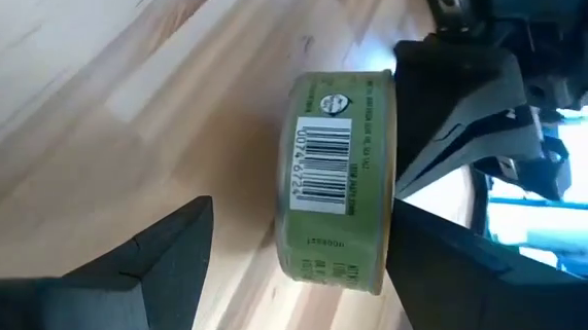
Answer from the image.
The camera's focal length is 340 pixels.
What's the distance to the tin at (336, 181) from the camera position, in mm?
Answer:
90
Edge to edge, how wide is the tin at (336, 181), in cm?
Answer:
3.1
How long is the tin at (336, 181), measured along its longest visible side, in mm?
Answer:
65
